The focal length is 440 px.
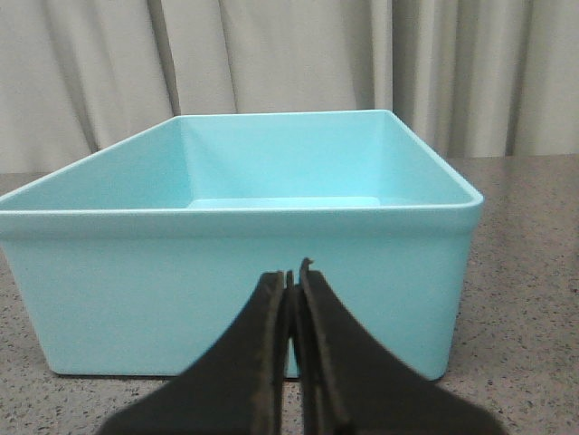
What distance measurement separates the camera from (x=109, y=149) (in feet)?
1.105

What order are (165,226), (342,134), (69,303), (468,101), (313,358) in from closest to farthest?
1. (313,358)
2. (165,226)
3. (69,303)
4. (342,134)
5. (468,101)

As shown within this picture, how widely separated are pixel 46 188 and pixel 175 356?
0.404ft

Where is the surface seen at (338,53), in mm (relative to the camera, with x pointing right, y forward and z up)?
(69, 637, 206)

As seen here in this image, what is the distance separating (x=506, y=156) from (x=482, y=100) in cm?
9.1

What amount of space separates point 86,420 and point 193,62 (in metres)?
0.507

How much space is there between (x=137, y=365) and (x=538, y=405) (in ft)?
0.667

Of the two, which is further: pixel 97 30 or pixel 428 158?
pixel 97 30

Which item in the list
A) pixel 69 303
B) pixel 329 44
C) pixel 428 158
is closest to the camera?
pixel 69 303

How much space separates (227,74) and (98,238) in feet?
1.546

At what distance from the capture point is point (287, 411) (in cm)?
22.0

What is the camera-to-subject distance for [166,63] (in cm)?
65.5

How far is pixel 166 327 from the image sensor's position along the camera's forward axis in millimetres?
228

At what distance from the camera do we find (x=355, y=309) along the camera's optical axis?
0.217 metres

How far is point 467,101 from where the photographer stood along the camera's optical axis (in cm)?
68.5

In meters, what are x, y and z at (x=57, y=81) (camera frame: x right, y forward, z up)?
(-0.339, 0.651, 0.169)

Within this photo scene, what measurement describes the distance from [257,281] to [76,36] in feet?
1.901

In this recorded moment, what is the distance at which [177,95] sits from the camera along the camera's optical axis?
0.672m

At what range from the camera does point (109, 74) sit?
658 millimetres

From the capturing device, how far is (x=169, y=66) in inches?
25.78

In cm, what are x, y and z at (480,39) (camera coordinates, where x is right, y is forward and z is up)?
(27.5, 64.6, 22.8)

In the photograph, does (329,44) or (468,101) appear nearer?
(329,44)

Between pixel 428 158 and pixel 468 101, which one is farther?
pixel 468 101
